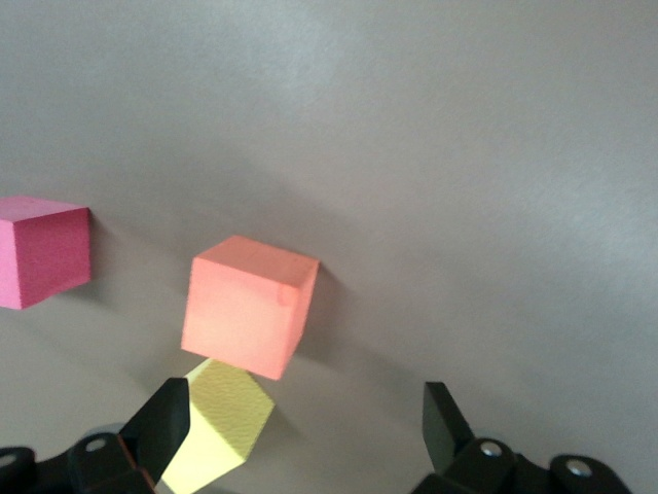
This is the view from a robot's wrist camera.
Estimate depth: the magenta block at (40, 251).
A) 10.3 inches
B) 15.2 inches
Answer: A) 10.3 inches
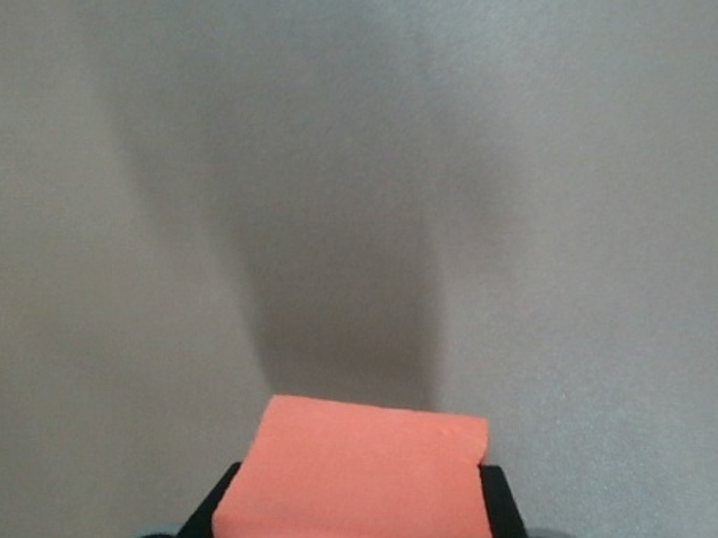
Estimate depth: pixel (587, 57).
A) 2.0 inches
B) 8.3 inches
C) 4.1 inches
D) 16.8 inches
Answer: B) 8.3 inches
